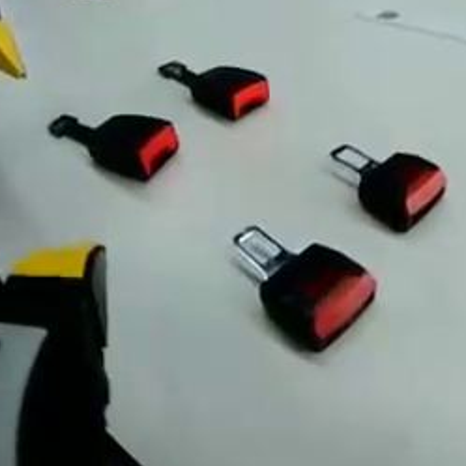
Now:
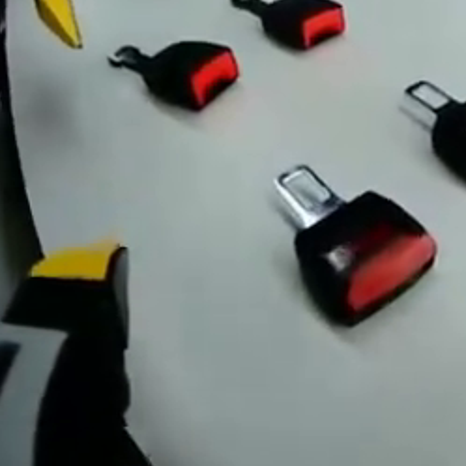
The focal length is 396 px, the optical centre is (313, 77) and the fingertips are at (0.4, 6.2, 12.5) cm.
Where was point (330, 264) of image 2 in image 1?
[292, 305]
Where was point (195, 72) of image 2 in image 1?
[142, 145]
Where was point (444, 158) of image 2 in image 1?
[370, 210]
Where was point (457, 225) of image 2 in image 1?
[388, 265]
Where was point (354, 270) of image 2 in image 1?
[314, 307]
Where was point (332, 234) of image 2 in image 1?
[289, 282]
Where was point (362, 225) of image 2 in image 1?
[312, 272]
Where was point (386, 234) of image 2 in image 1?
[333, 277]
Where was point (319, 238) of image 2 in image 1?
[278, 286]
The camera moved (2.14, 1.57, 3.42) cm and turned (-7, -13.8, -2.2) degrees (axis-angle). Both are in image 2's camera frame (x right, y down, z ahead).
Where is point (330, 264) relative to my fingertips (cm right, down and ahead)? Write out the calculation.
Match in image 1: (292, 305)
Lens distortion: too large to triangulate
Depth by eye ≈ 14.5 cm
Right of the camera ≈ 0.7 cm
Down from the camera ≈ 7.5 cm
Offset = (right, down, depth) - fingertips = (0.7, 7.5, 14.5) - (0.4, 6.2, 12.5) = (0.3, 1.3, 2.0) cm
Between the fingers? no
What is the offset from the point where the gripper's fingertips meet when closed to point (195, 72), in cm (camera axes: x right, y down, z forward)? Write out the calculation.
Match in image 1: (142, 145)
Lens distortion: too large to triangulate
Depth by eye ≈ 27.0 cm
Right of the camera ≈ -8.3 cm
Down from the camera ≈ -0.4 cm
Offset = (right, down, depth) - fingertips = (-8.3, -0.4, 27.0) - (0.4, 6.2, 12.5) = (-8.7, -6.6, 14.5) cm
Between the fingers? no
